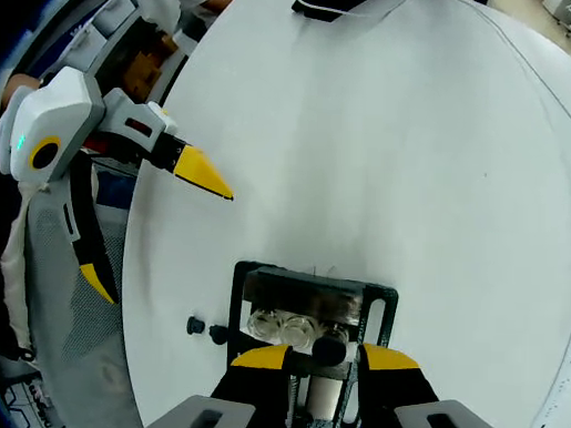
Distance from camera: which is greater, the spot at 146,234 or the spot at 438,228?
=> It would be the spot at 146,234.
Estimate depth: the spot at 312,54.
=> The depth is 22.6 cm.
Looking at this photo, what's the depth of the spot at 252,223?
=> The camera is 20.6 cm from the spot at 252,223.
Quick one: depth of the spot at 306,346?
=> The spot at 306,346 sits about 12.7 cm away.
